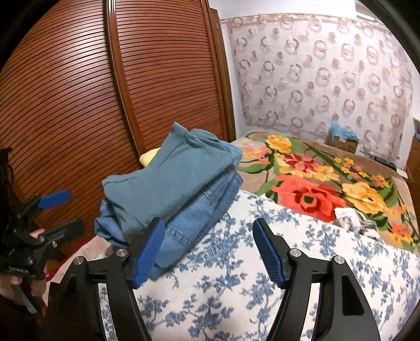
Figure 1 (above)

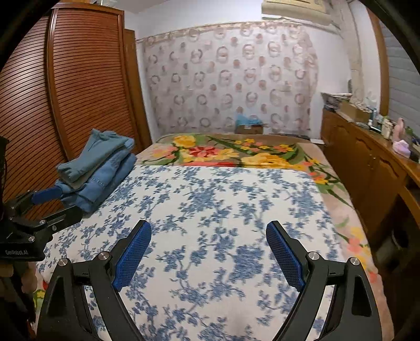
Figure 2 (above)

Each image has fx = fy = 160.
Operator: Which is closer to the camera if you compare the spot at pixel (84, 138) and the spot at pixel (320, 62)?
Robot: spot at pixel (84, 138)
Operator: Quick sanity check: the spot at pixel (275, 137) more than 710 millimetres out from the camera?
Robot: yes
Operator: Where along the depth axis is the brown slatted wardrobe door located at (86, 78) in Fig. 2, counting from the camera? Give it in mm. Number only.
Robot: 731
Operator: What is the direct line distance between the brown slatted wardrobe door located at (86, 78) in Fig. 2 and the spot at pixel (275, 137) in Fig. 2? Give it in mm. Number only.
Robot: 1566
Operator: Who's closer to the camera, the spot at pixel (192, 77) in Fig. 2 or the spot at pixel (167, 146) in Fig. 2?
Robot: spot at pixel (167, 146) in Fig. 2
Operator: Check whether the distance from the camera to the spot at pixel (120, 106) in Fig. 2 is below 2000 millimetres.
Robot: yes
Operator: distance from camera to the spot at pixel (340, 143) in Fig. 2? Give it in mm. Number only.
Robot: 1181
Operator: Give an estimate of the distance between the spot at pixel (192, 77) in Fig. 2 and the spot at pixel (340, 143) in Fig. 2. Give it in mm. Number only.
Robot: 1828
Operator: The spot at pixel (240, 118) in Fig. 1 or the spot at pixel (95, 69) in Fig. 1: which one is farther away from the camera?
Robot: spot at pixel (240, 118) in Fig. 1
